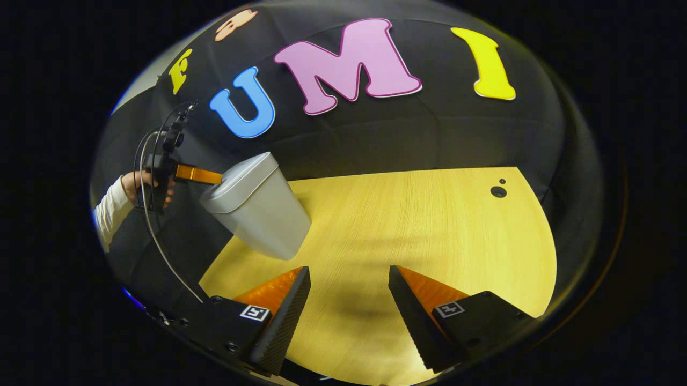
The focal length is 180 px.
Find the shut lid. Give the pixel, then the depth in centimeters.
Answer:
[240, 176], 35.1 centimeters

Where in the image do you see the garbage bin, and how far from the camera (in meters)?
(265, 217), 0.409 meters

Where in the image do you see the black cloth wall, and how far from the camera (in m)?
[429, 139], 0.467 m

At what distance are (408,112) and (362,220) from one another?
393mm

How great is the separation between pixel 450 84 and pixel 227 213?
69.7 centimetres

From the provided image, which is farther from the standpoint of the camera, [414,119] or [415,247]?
[414,119]

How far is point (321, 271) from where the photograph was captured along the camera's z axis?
419 mm

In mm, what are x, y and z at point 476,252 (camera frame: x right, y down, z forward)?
(308, 146, 293)

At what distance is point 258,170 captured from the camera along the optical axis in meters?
0.40

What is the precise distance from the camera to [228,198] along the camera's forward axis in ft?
1.06

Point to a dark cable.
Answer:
(152, 236)

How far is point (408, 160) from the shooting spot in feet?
1.82

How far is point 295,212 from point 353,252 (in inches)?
8.67

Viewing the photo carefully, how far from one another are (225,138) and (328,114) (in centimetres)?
54.9

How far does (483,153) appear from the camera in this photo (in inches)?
16.68

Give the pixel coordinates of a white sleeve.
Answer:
(110,206)

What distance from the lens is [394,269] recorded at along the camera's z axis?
13.4cm

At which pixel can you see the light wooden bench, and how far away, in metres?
[408, 225], 0.437 metres

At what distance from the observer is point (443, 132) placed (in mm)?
431

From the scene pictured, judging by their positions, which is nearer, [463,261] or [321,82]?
[463,261]

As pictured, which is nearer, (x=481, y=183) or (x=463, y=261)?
(x=463, y=261)

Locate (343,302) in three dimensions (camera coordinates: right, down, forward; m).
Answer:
(-0.002, 0.273, 0.328)

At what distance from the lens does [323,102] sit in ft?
1.49
